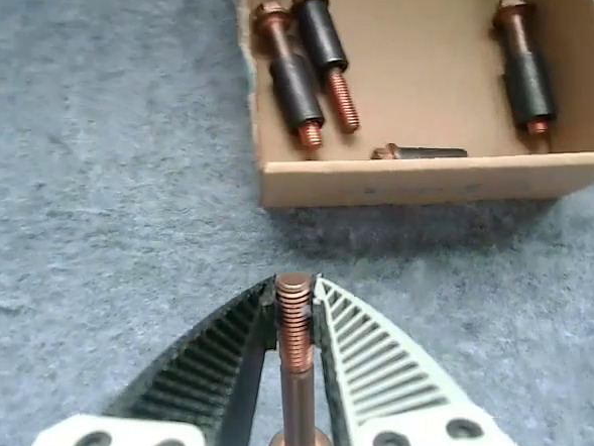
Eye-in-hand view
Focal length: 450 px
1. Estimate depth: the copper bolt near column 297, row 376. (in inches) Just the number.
4.9
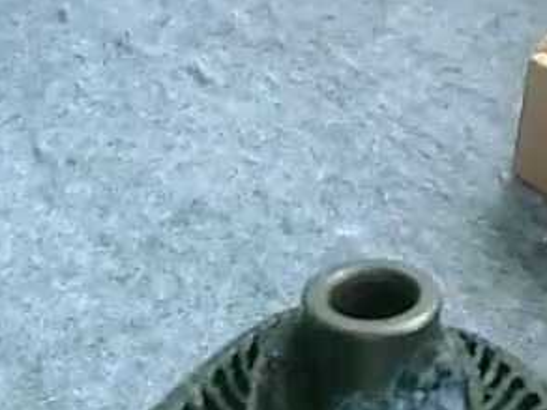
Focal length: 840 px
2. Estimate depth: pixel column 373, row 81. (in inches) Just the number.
11.8
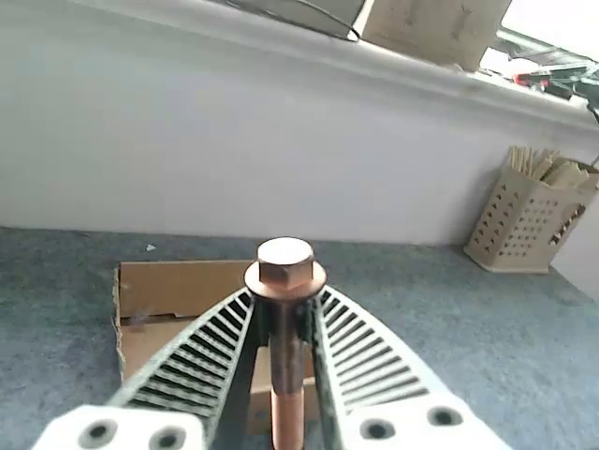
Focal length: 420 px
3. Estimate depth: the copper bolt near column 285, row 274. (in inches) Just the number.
4.5
